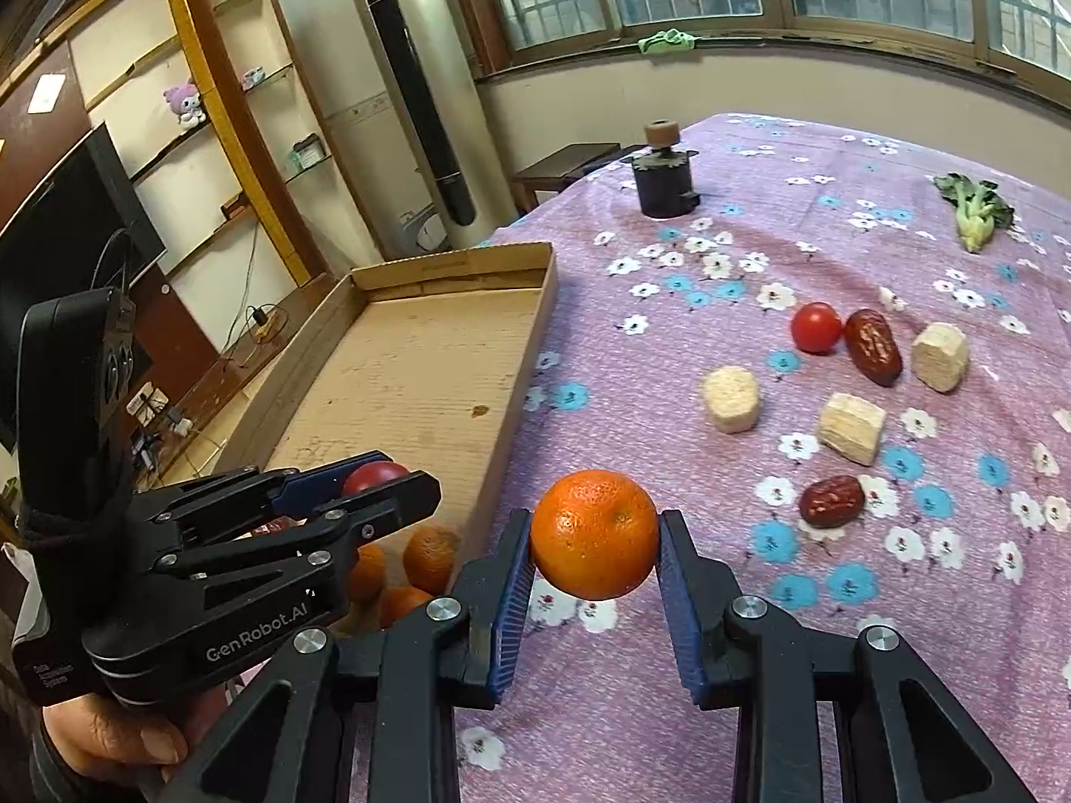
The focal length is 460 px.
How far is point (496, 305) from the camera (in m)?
0.36
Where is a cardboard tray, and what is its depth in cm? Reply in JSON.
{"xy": [414, 361], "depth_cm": 32.2}
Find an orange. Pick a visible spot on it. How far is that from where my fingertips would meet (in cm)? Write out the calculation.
Where the fingertips would meet: at (595, 531), depth: about 12.9 cm
Orange: at (594, 528), depth: about 10.4 cm
Forward = object depth - fingertip depth = 10.4 - 12.9 = -2.5 cm
Right of the fingertips: about -0.1 cm
Down from the fingertips: about -0.8 cm
Distance = sqrt(forward^2 + right^2 + down^2) = sqrt((-2.5)^2 + (-0.1)^2 + (-0.8)^2) = 2.6 cm
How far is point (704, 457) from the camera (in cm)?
22.6
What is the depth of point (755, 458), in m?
0.22
